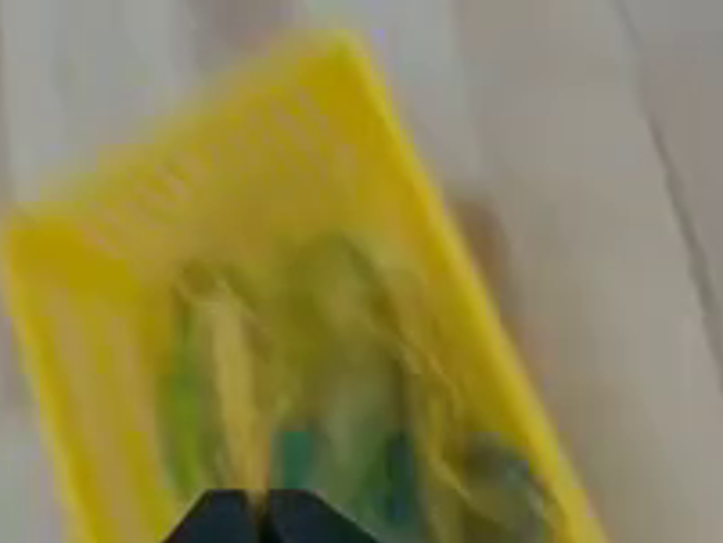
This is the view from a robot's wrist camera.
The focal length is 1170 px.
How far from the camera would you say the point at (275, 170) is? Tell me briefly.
The distance between the lens and the point at (275, 170) is 32.7 centimetres.
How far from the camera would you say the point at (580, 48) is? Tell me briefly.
The distance between the lens and the point at (580, 48) is 33.2 centimetres.
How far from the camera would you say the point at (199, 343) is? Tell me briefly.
The distance between the lens and the point at (199, 343) is 33.5 centimetres.
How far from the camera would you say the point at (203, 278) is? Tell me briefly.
The distance between the lens and the point at (203, 278) is 33.9 centimetres.
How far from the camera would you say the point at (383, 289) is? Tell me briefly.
The distance between the lens and the point at (383, 289) is 32.3 centimetres.
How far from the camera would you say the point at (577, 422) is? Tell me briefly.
The distance between the lens and the point at (577, 422) is 30.3 centimetres.
